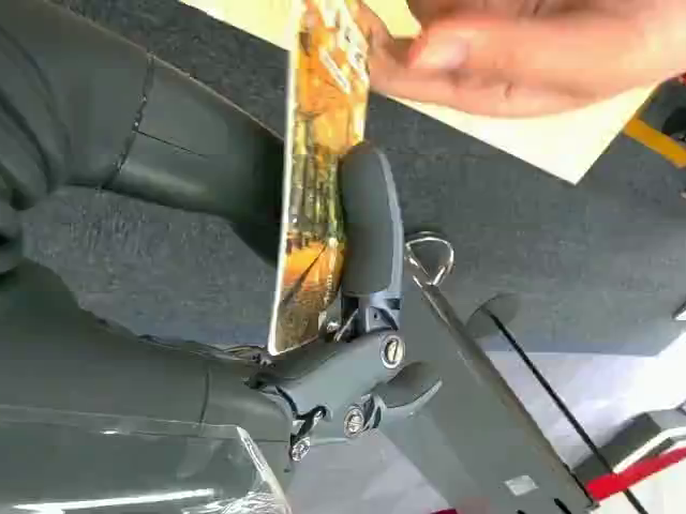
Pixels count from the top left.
Query: In terms of depth, which comes first from the camera: the point at (272, 101) or the point at (581, 154)? Answer in a sentence.
Result: Of the point at (581, 154) and the point at (272, 101), the one nearer the lens is the point at (581, 154).
Query: how far away is the point at (277, 91) from the point at (213, 78)
Reply in plain English.
Result: Straight-line distance, the point at (213, 78) to the point at (277, 91): 151 millimetres.
Query: The point at (213, 78) — depth? Answer in a sentence.
Result: The range from the camera to the point at (213, 78) is 1036 millimetres.
Query: Need depth of the point at (277, 91) from the camera. Answer in a sentence.
Result: The camera is separated from the point at (277, 91) by 1110 millimetres.
